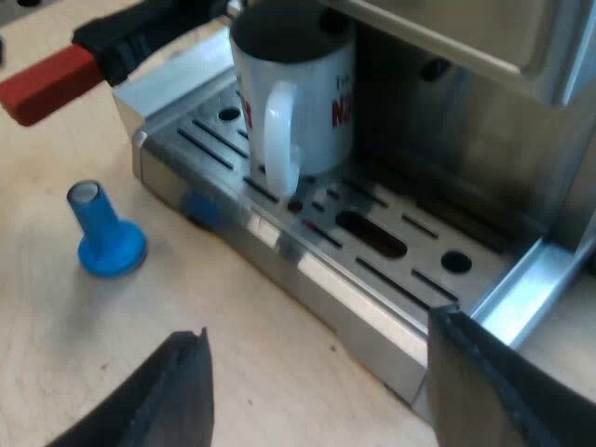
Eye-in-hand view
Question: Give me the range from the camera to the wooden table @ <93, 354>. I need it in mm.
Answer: About 395 mm.

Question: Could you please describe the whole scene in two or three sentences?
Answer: A white mug with red lettering sits on the slotted metal tray of what looks like an espresso machine, which stands on a light wooden surface. A small blue object with a round base stands on the wood nearby, and something with a red and black handle is at the upper left. Two dark gripper fingers are visible at the bottom of the view.

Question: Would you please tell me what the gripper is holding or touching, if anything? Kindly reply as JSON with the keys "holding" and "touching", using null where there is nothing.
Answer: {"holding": null, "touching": null}

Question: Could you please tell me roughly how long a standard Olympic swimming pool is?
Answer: 50 metres

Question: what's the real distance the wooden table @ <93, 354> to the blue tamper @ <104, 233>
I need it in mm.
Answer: About 86 mm.

